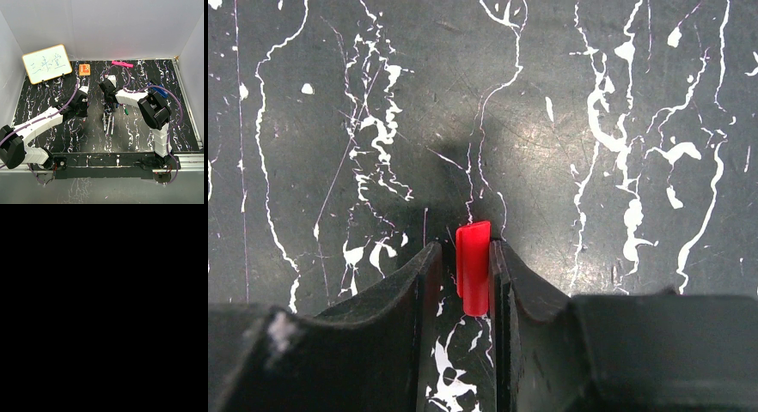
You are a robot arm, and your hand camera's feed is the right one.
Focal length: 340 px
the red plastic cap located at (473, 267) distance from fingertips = 0.4 in
